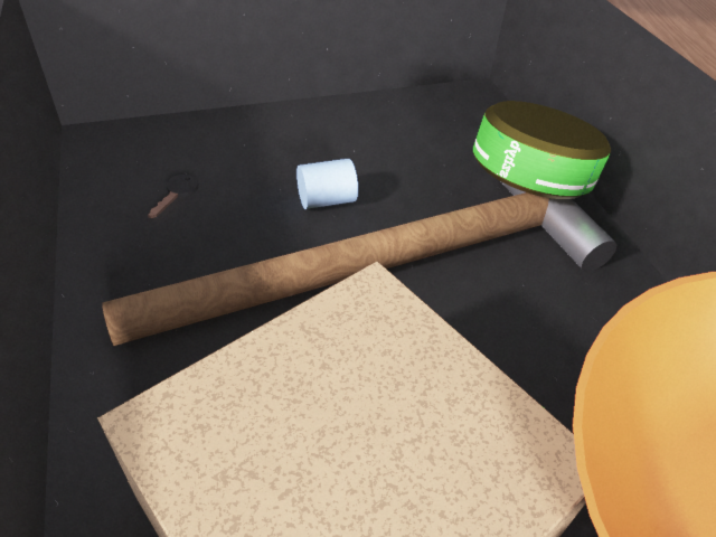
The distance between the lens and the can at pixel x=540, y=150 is 371 mm.
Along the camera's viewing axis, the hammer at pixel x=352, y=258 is 370 mm out.
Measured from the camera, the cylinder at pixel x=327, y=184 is 414 mm away.
